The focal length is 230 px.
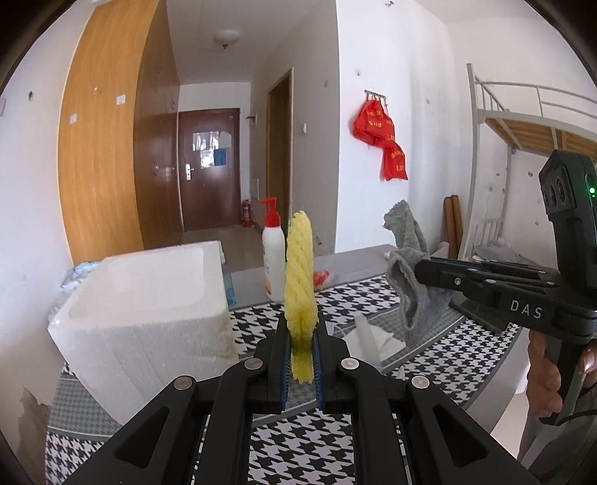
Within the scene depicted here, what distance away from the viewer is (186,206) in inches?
131.87

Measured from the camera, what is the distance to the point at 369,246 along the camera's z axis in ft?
5.674

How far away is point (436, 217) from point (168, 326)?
241.8cm

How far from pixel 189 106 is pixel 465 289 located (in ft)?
13.278

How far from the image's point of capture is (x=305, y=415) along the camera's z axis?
0.732 ft

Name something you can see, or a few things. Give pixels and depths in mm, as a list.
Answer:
- red-pump lotion bottle [272,254]: 406 mm
- white foam box [146,298]: 269 mm
- yellow ridged sponge [299,276]: 105 mm

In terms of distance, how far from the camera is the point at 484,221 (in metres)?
1.348

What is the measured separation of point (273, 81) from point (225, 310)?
9.613ft

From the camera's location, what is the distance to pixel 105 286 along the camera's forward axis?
209mm

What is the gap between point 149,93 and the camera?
41.25 inches

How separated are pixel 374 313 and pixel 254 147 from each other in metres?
3.414

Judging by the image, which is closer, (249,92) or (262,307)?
(262,307)

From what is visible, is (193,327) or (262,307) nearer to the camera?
(193,327)

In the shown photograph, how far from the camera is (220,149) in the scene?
325.2 centimetres

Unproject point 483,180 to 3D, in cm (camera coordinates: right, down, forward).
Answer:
(179.3, -77.8, 161.1)

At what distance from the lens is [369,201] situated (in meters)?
1.575

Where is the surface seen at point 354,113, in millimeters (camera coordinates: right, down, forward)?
(361, -971, 1275)

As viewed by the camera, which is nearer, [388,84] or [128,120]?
[128,120]
